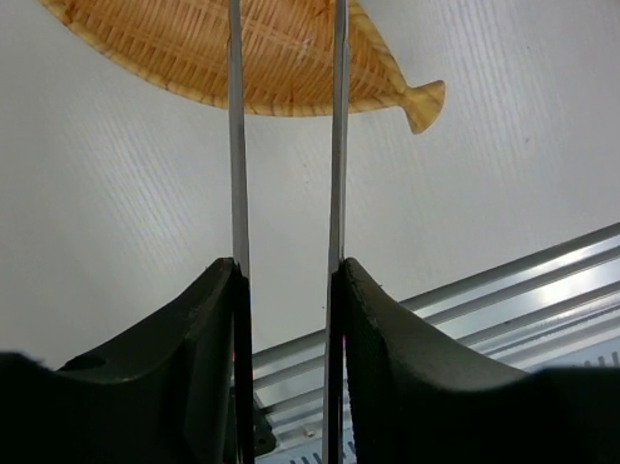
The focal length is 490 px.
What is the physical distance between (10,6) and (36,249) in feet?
0.550

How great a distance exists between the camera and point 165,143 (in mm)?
324

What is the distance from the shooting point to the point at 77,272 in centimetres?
36.1

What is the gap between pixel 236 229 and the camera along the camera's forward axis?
1.145 ft

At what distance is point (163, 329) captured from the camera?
0.297ft

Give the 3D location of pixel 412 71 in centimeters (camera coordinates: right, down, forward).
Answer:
(6.6, -10.4, 31.4)

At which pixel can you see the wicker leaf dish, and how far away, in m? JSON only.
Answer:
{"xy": [153, 8], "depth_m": 0.283}

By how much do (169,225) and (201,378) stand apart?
273 millimetres

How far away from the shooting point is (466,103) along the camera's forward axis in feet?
1.064

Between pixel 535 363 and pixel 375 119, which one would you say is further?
pixel 535 363

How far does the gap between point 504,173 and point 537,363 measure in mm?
169

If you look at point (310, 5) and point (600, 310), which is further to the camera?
point (600, 310)

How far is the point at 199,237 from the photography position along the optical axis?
0.354 m

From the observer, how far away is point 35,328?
379 mm

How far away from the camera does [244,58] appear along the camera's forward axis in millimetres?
296

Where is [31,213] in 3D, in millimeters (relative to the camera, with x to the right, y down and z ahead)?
(-200, -13, 340)

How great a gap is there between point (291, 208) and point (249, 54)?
109 mm
